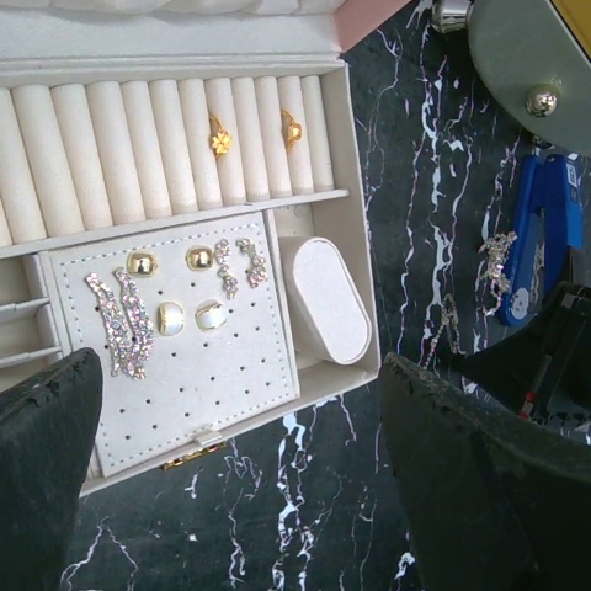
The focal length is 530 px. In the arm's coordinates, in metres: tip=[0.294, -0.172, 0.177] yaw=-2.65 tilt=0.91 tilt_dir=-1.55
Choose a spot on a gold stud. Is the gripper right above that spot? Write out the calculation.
Gold stud: pixel (142, 264)
Where the gripper would land: (132, 324)
Error right in the picture ≈ 0.005 m
Error up in the picture ≈ 0.026 m
Picture right, in the arm's axes = (cos(yaw), sin(yaw)) = (cos(-2.65), sin(-2.65)) = (-0.882, -0.472)
Picture up, in the arm's axes = (-sin(yaw), cos(yaw)) = (0.472, -0.882)
Move = error right * picture right + error up * picture up = 0.005 * (-0.882, -0.472) + 0.026 * (0.472, -0.882) = (0.008, -0.025) m
Target = tip + move = (0.294, -0.172) + (0.008, -0.025) = (0.302, -0.197) m
Length of the move = sqrt(0.008^2 + (-0.025)^2) = 0.026 m
Lined up (within 0.02 m)? 0.026 >= 0.02, so no
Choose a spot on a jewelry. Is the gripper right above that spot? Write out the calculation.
Jewelry: pixel (257, 264)
Where the gripper would land: (132, 324)
Error right in the picture ≈ 0.062 m
Error up in the picture ≈ 0.025 m
Picture right, in the arm's axes = (cos(yaw), sin(yaw)) = (cos(-2.65), sin(-2.65)) = (-0.882, -0.472)
Picture up, in the arm's axes = (-sin(yaw), cos(yaw)) = (0.472, -0.882)
Move = error right * picture right + error up * picture up = 0.062 * (-0.882, -0.472) + 0.025 * (0.472, -0.882) = (-0.043, -0.051) m
Target = tip + move = (0.294, -0.172) + (-0.043, -0.051) = (0.251, -0.223) m
Length of the move = sqrt((-0.043)^2 + (-0.051)^2) = 0.067 m
Lined up (within 0.02 m)? 0.067 >= 0.02, so no
